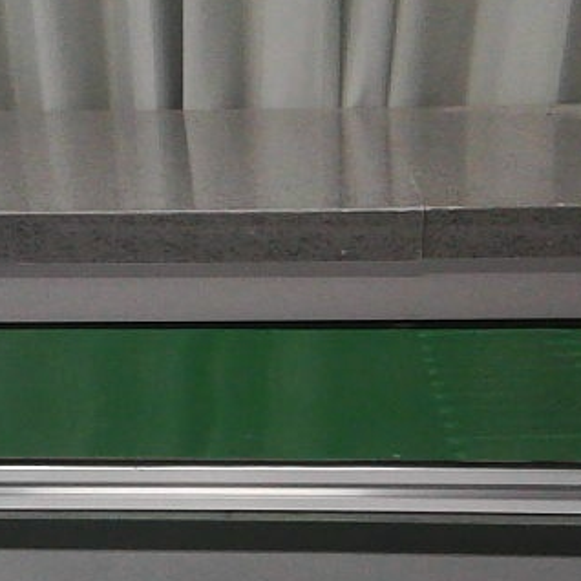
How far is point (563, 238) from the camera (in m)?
0.644
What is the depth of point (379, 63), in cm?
119.4
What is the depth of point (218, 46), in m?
1.214
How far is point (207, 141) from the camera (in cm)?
125.1
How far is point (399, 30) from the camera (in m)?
1.179
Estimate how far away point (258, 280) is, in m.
0.688
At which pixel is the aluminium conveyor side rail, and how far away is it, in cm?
(159, 490), 36.7 cm
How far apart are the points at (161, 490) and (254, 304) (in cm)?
34.8
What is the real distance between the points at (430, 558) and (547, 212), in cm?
33.1
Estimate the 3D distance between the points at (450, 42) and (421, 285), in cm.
70.0
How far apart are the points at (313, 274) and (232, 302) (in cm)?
6.6
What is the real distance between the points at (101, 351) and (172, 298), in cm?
23.9
